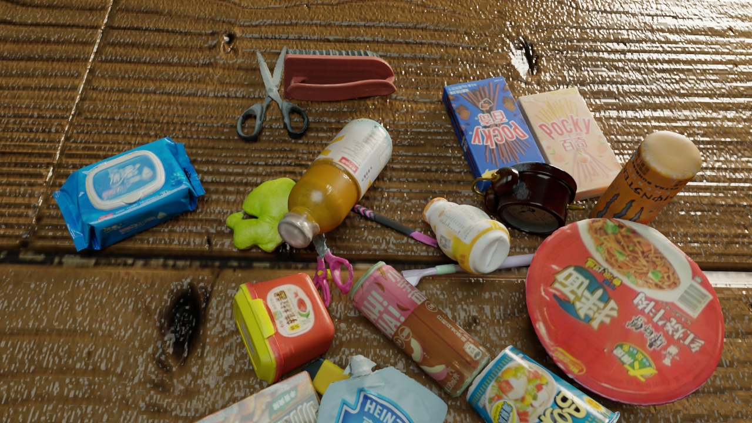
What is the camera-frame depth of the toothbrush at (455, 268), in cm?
60.3
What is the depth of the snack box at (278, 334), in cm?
54.1
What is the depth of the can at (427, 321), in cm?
54.8
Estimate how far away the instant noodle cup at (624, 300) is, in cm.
55.6
